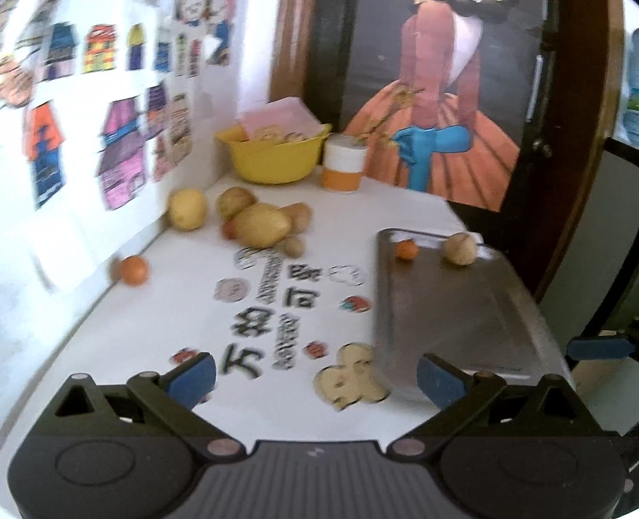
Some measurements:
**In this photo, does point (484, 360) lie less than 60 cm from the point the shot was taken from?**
Yes

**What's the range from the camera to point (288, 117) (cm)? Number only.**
57.1

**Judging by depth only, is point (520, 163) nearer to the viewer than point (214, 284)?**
No

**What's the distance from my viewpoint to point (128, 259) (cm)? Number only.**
28.3

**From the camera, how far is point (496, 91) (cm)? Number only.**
75.7

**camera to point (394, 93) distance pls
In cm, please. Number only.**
80.0

